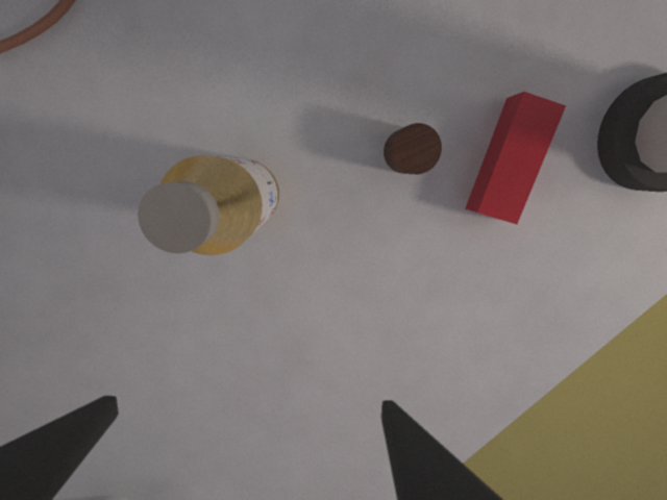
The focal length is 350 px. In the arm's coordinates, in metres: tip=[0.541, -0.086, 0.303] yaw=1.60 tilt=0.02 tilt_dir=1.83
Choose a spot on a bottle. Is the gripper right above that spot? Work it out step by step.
Bottle: at (201, 211)
Going straight down, the gripper lands at: (298, 246)
Offset right in the picture ≈ -0.031 m
Offset up in the picture ≈ 0.047 m
Picture right, in the arm's axes = (cos(yaw), sin(yaw)) = (cos(1.60), sin(1.60)) = (-0.029, 1.000)
Picture up, in the arm's axes = (-sin(yaw), cos(yaw)) = (-1.000, -0.029)
Move = offset right × picture right + offset up × picture up = -0.031 × (-0.029, 1.000) + 0.047 × (-1.000, -0.029) = (-0.046, -0.032) m
Target = tip + move = (0.541, -0.086) + (-0.046, -0.032) = (0.495, -0.118) m
Length of the move = √((-0.046)² + (-0.032)²) = 0.056 m
Lined up (within 0.02 m)? 0.056 ≥ 0.02, so no
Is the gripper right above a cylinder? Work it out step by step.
Cylinder: at (413, 149)
Going straight down, the gripper lands at: (298, 246)
Offset right in the picture ≈ 0.082 m
Offset up in the picture ≈ 0.081 m
Picture right, in the arm's axes = (cos(yaw), sin(yaw)) = (cos(1.60), sin(1.60)) = (-0.029, 1.000)
Picture up, in the arm's axes = (-sin(yaw), cos(yaw)) = (-1.000, -0.029)
Move = offset right × picture right + offset up × picture up = 0.082 × (-0.029, 1.000) + 0.081 × (-1.000, -0.029) = (-0.083, 0.080) m
Target = tip + move = (0.541, -0.086) + (-0.083, 0.080) = (0.458, -0.006) m
Length of the move = √((-0.083)² + 0.080²) = 0.115 m
Lined up (within 0.02 m)? 0.115 ≥ 0.02, so no
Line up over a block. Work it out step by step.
Block: at (515, 156)
Going straight down, the gripper lands at: (298, 246)
Offset right in the picture ≈ 0.163 m
Offset up in the picture ≈ 0.078 m
Picture right, in the arm's axes = (cos(yaw), sin(yaw)) = (cos(1.60), sin(1.60)) = (-0.029, 1.000)
Picture up, in the arm's axes = (-sin(yaw), cos(yaw)) = (-1.000, -0.029)
Move = offset right × picture right + offset up × picture up = 0.163 × (-0.029, 1.000) + 0.078 × (-1.000, -0.029) = (-0.083, 0.161) m
Target = tip + move = (0.541, -0.086) + (-0.083, 0.161) = (0.458, 0.075) m
Length of the move = √((-0.083)² + 0.161²) = 0.181 m
Lined up before the move (within 0.02 m)? 0.181 ≥ 0.02, so no
